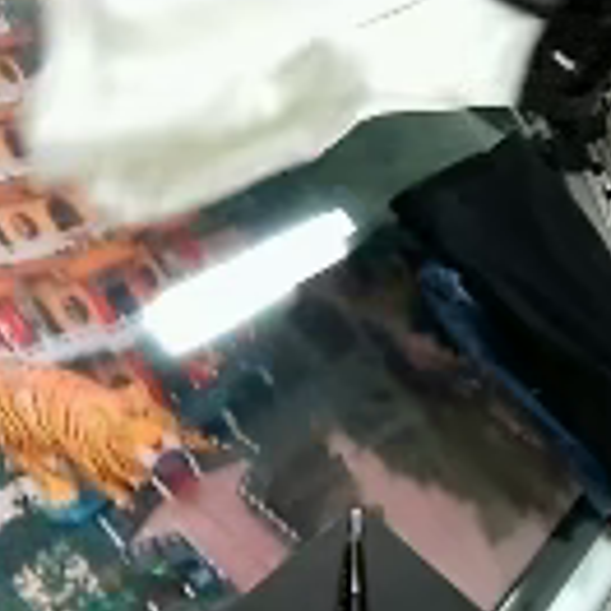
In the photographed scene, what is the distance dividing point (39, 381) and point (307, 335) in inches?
9.50

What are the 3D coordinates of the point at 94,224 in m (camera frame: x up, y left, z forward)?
(0.052, 0.136, 0.732)

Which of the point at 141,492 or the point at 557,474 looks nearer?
the point at 141,492

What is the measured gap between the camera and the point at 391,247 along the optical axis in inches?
37.72

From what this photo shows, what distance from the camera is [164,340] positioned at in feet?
2.370

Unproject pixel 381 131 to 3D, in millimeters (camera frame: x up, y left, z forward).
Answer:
(161, -71, 1044)

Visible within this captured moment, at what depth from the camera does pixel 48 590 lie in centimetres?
58.1

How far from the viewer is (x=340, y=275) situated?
2.917 ft

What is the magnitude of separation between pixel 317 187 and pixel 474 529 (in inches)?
12.06

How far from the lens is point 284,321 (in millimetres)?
815

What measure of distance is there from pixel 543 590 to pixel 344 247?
323 millimetres

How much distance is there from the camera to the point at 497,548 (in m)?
0.867

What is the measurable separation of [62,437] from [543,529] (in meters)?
0.456

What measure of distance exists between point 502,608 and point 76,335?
1.274 feet

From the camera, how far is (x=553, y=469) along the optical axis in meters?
0.966

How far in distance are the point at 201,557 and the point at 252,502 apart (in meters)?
0.062

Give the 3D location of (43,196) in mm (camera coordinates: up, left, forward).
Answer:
(68, 165, 716)

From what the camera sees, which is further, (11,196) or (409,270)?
(409,270)

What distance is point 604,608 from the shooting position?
92.1cm

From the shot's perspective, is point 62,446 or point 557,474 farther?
point 557,474

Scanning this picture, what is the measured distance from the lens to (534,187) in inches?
39.12
